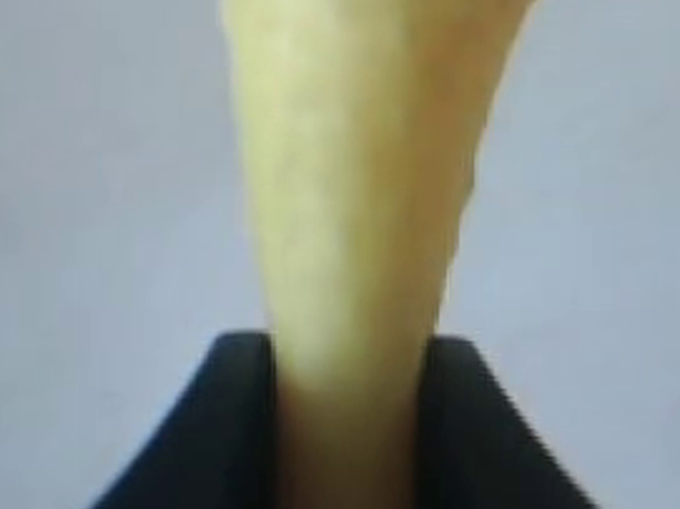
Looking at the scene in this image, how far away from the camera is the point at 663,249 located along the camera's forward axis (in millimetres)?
363

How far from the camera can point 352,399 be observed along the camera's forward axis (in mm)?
106

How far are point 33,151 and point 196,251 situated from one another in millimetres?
84

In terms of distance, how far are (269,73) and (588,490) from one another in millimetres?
296

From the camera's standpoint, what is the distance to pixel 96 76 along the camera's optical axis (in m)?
0.458

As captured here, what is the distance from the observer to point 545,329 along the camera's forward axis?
15.01 inches

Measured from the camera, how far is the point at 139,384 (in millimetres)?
452

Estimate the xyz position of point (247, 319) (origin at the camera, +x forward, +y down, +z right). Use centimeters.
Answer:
(43.1, 2.2, -3.2)

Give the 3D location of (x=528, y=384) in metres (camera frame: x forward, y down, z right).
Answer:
(0.385, 0.039, 0.057)

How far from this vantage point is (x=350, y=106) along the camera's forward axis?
0.337 feet

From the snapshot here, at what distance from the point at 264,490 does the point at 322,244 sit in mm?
20

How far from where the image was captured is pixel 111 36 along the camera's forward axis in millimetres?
454

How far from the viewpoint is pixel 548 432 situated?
15.05 inches

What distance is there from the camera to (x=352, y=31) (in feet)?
0.332

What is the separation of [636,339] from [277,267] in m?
0.277

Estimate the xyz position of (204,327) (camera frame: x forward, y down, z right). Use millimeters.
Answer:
(438, 25, -47)
